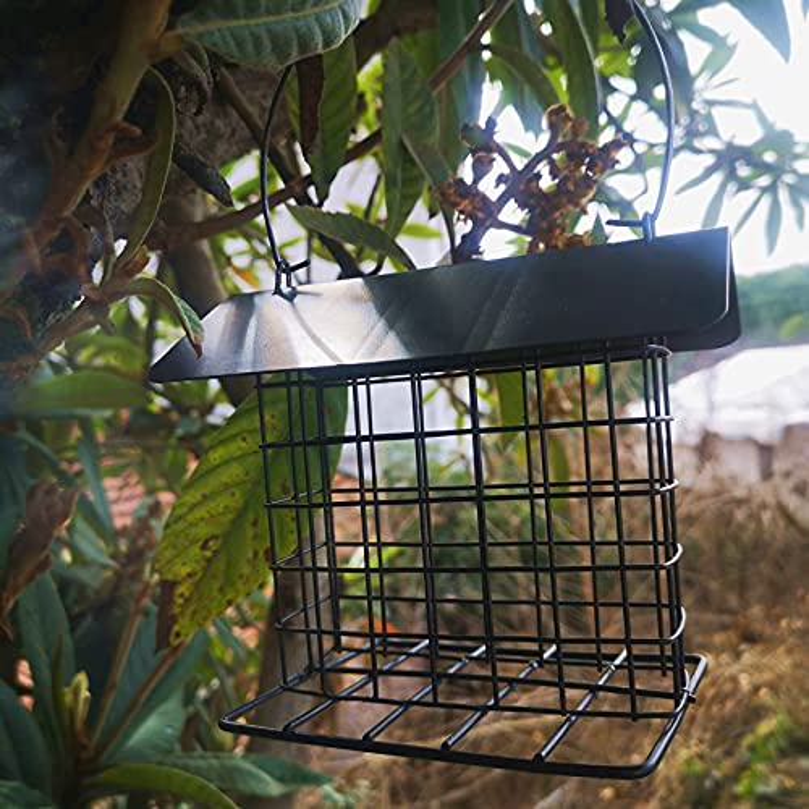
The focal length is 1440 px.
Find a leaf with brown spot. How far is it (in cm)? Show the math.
Location: (233, 512)
Edge pixels: (162, 641), (308, 392)
Span in pixels = √((308 − 162)² + (641 − 392)²) = 289 px
Physical span ≈ 10.1 cm
Distance from the camera = focal length × physical span ÷ span in pixels = 1440 × 10.1 ÷ 289 = 50.3 cm
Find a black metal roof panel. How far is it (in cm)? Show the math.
Location: (476, 311)
Edge pixels: (156, 364), (733, 282)
Span in pixels = √((733 − 156)² + (364 − 282)²) = 583 px
Physical span ≈ 16.3 cm
Distance from the camera = focal length × physical span ÷ span in pixels = 1440 × 16.3 ÷ 583 = 40.3 cm
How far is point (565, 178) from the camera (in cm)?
48.1
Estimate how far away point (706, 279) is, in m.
0.381
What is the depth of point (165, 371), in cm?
43.9
